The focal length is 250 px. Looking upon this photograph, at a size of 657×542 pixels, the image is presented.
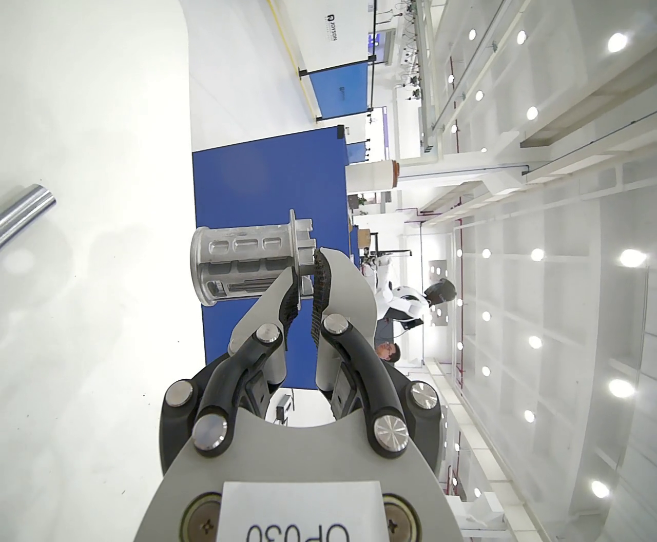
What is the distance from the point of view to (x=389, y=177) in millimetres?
623

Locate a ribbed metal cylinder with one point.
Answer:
(243, 264)

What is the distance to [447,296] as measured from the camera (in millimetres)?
1753
